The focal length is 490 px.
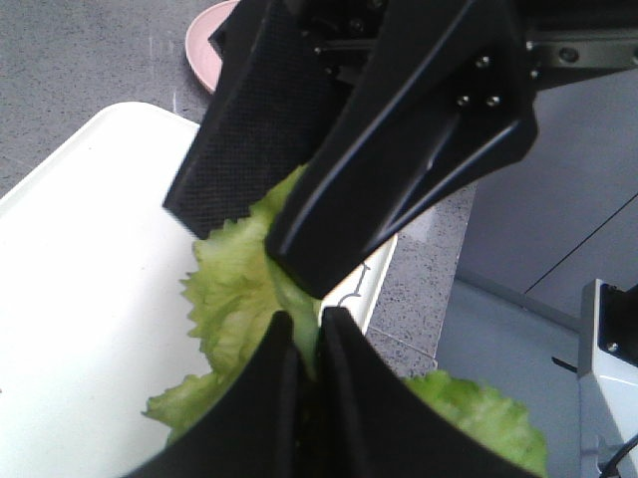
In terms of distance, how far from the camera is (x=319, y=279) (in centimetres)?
11.8

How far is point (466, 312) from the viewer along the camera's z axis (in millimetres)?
1338

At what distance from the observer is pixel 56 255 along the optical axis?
34.2cm

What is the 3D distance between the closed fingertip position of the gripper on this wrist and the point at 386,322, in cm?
25.4

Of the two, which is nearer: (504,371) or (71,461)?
(71,461)

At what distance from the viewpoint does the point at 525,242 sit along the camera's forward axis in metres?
1.186

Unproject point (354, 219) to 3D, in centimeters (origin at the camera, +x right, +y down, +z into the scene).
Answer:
(1.2, 0.0, 11.8)

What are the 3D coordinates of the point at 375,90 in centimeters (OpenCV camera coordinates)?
(1.5, -2.9, 11.0)

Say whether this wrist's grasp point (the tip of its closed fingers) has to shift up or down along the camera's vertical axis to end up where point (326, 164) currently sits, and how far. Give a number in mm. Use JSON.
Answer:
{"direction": "up", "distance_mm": 42}

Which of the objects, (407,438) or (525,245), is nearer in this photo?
(407,438)

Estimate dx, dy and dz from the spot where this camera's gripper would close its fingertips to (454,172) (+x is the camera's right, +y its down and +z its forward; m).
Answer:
(0.038, -0.042, 0.007)

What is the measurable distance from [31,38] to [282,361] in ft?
1.682

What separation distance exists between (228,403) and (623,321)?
0.481 metres

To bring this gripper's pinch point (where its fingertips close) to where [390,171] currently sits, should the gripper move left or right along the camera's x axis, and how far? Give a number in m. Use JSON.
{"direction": "right", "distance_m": 0.020}

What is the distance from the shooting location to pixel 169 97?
46.1cm

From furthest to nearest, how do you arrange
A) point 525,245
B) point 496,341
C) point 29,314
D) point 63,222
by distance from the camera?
point 496,341, point 525,245, point 63,222, point 29,314

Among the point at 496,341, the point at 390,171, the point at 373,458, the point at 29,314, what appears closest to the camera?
the point at 373,458

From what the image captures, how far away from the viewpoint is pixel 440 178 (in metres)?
0.128

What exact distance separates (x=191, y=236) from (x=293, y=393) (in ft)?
0.988

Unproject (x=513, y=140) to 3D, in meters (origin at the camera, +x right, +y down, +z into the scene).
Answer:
(0.055, -0.021, 0.131)

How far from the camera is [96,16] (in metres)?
0.518

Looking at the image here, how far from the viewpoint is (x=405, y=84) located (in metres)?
0.106

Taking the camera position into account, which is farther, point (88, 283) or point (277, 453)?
point (88, 283)

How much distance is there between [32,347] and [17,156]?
16.5 cm

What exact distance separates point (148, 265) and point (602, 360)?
0.401m

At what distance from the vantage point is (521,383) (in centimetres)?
124.7

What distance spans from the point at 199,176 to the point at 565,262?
123.6cm
